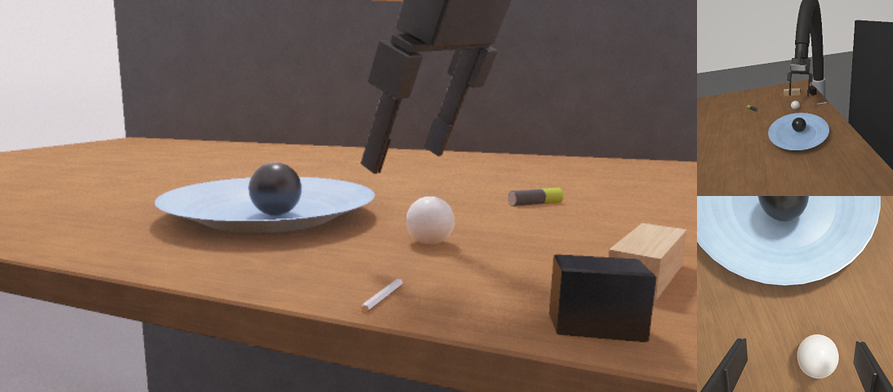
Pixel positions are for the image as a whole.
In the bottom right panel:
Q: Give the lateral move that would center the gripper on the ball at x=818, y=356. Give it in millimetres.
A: 15mm right
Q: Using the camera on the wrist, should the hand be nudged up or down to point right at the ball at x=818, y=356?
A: down
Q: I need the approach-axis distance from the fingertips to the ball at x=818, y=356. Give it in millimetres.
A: 28mm
